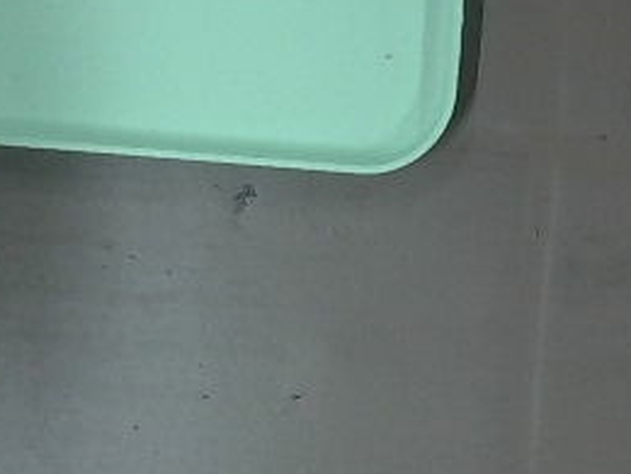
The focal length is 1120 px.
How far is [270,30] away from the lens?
0.442 meters

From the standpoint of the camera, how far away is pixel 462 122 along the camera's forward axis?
17.16 inches

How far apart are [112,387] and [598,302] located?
0.199 metres

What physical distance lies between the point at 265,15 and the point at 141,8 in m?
0.047

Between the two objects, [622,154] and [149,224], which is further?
[149,224]

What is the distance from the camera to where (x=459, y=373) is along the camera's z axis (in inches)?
17.60

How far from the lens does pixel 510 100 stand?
1.418ft

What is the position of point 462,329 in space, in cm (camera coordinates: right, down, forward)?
(5.8, 3.7, 44.5)

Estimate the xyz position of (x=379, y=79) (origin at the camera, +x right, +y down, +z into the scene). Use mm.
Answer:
(25, -61, 438)

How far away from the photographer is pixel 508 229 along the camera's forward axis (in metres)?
0.438

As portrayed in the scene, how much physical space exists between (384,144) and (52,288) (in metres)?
0.145

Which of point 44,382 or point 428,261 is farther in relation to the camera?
point 44,382

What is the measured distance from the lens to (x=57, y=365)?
471 mm

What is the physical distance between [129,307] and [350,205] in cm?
9.8

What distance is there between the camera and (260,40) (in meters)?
0.443

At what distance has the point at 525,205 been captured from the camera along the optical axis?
17.16 inches

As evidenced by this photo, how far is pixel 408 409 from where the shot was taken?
452 millimetres

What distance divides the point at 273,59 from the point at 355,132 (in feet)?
0.136

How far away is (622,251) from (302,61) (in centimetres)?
14.4

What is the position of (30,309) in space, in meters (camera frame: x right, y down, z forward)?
(-0.113, 0.030, 0.470)
